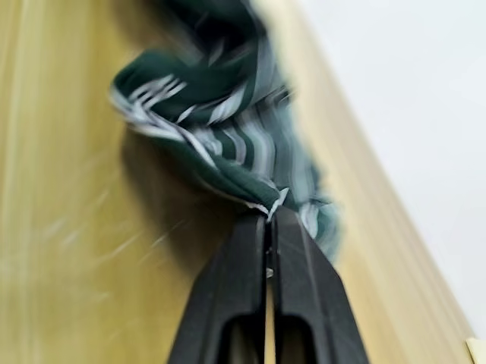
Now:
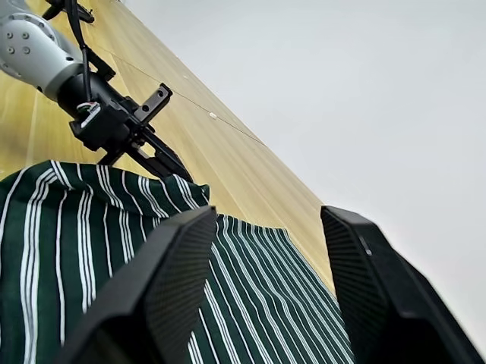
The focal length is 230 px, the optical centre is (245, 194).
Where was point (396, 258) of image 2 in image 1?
on the gripper
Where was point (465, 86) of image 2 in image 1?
out of view
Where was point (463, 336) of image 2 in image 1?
on the gripper
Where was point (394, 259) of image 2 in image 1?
on the gripper
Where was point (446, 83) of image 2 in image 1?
out of view
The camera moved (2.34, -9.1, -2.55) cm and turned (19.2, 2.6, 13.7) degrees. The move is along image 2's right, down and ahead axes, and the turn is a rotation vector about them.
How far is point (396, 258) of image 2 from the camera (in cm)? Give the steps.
In image 1: it moves with the camera, so can't triangulate
Depth by eye: about 6.2 cm
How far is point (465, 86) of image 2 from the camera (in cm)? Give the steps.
In image 1: out of view, so can't triangulate
Depth by eye: about 56.1 cm
